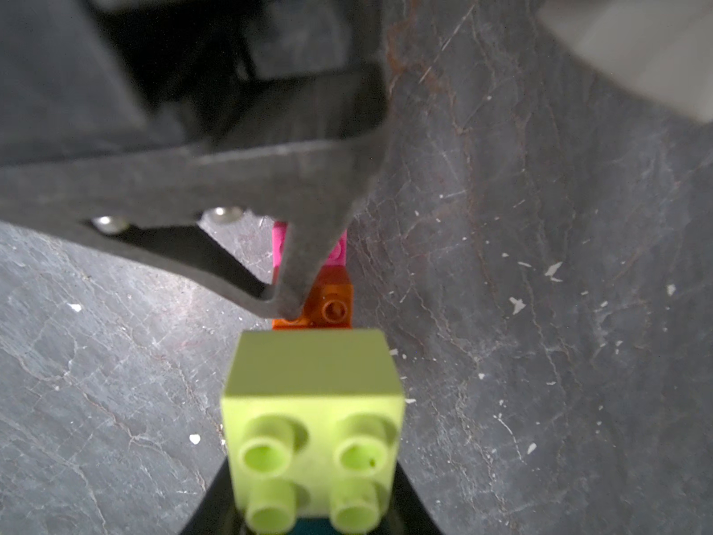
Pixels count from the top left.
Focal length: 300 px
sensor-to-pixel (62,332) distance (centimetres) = 13.5
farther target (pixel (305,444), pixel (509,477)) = pixel (509,477)
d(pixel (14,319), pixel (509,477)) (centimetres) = 32.0
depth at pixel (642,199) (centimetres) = 17.1
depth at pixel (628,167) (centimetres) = 16.3
